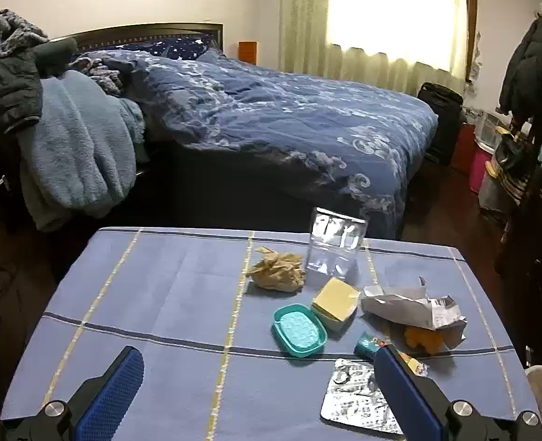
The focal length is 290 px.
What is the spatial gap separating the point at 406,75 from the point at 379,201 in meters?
2.724

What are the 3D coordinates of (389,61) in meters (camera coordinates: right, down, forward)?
(1.231, -1.702, 2.454)

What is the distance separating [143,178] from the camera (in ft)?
2.358

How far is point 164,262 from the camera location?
0.325 m

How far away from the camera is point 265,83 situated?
0.960 m

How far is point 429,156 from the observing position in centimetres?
237.7

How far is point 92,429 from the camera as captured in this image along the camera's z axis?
0.051m

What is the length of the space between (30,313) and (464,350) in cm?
125.4

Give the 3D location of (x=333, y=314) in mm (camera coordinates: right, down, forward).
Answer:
(59, 87, 251)

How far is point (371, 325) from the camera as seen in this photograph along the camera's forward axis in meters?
0.266

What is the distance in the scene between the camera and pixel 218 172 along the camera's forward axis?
63.5cm

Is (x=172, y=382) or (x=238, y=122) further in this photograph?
(x=238, y=122)

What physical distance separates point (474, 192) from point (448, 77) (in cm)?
119.9

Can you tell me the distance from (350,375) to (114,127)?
674mm

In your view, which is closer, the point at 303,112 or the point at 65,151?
the point at 65,151

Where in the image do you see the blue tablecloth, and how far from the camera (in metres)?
(169, 301), 0.274 metres

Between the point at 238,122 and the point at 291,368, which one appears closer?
the point at 291,368

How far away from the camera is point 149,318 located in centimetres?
25.3
